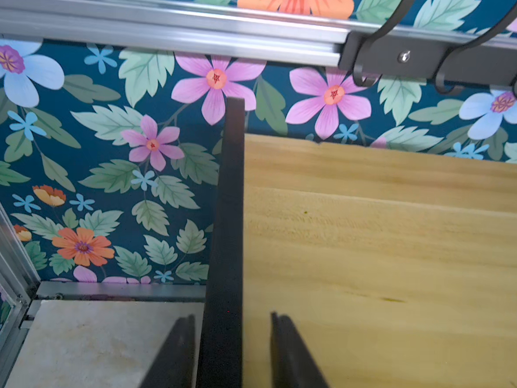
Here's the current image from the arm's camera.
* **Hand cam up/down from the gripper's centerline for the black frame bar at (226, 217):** Up
